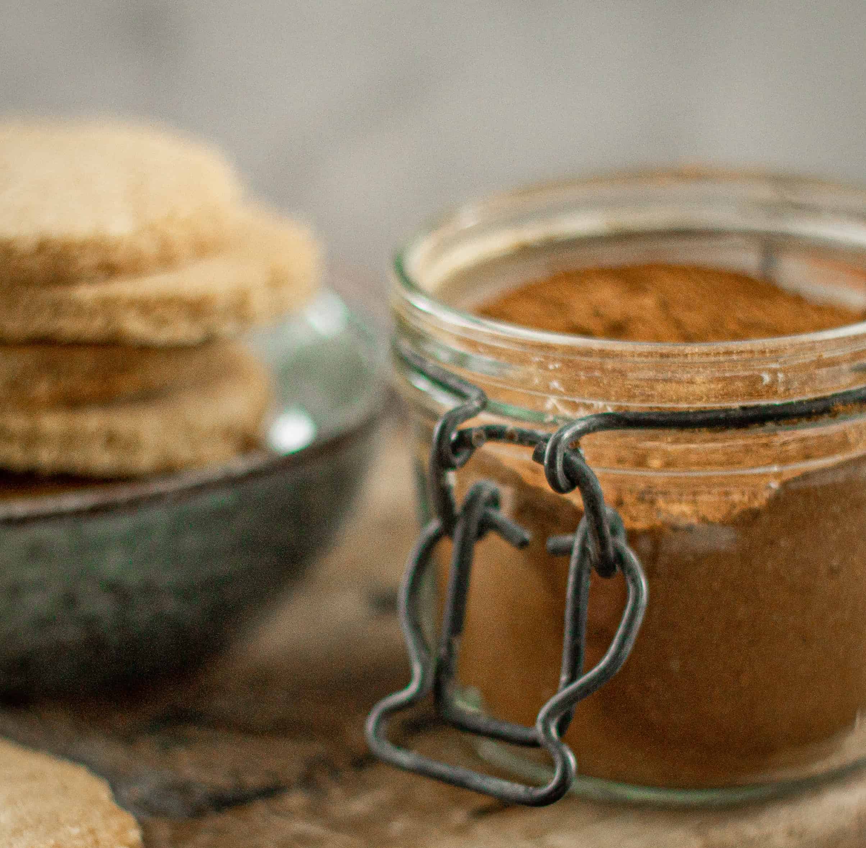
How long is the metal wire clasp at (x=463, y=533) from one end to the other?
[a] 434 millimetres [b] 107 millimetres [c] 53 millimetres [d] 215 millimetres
[c]
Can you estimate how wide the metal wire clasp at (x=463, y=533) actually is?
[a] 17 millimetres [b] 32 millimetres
[b]
